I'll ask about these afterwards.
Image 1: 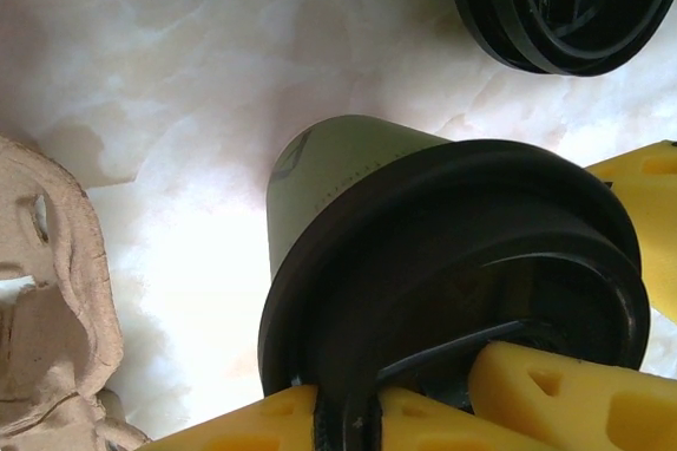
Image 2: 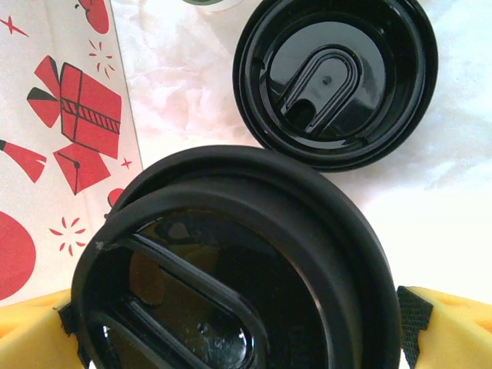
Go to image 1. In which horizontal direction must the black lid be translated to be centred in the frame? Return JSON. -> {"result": "left"}
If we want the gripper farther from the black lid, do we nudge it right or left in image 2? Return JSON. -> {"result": "left"}
